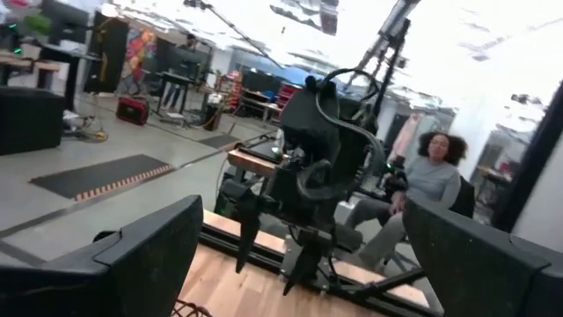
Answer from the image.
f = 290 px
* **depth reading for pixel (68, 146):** 3.3 metres
